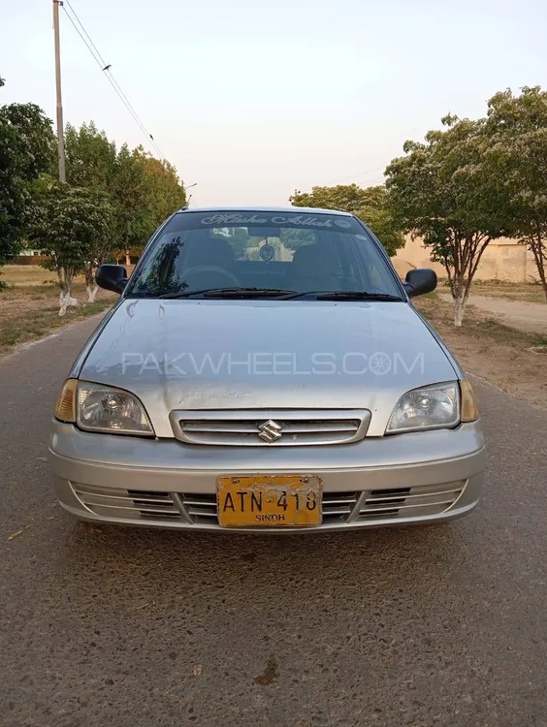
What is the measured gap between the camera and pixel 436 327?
42.8ft

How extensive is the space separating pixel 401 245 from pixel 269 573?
32.9 meters

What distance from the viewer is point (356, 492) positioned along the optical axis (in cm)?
218

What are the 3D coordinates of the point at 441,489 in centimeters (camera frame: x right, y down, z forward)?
(64, 48, 228)

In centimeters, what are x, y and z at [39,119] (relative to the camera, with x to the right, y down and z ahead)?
(-426, -444, 1091)

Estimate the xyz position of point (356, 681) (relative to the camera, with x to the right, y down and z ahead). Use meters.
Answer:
(0.26, 1.01, 1.90)

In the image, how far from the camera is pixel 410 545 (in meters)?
2.77

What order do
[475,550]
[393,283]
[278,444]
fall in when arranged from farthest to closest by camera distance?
[393,283]
[475,550]
[278,444]

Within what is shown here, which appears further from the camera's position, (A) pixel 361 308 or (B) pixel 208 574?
(A) pixel 361 308

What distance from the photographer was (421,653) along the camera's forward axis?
204 cm

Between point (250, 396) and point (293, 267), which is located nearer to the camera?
point (250, 396)

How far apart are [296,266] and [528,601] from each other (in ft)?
6.78

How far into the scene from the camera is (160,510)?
86.6 inches

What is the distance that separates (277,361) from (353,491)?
0.58 metres

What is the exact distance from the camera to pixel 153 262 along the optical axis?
356cm

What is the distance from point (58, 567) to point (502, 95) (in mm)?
8966

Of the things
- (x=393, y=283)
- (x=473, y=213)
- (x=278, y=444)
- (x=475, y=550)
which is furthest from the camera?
(x=473, y=213)

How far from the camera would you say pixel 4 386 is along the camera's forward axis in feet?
20.6

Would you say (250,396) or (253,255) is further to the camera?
(253,255)

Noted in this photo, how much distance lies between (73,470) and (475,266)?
1220cm

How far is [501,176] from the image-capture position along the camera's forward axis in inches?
333

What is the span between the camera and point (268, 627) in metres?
2.16

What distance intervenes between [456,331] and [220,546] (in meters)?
10.4
